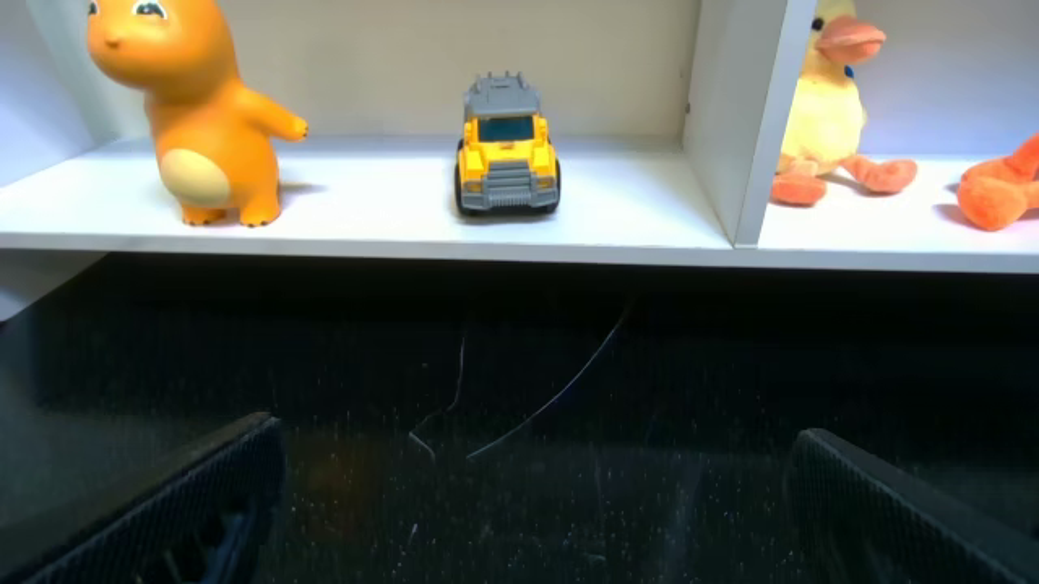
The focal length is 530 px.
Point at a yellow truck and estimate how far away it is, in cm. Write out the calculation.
Location: (508, 146)
Opposite edges: (460, 144), (551, 142)
Span in pixels = sqrt((551 - 460)^2 + (144 - 142)^2) = 91 px
Real span ≈ 5.3 cm
Depth = focal length * real span / span in pixels = 530 * 5.3 / 91 = 30.9 cm
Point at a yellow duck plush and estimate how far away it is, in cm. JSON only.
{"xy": [828, 106], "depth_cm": 32.3}
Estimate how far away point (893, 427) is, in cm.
29.0
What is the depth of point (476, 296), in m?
0.418
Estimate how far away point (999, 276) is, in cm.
41.2
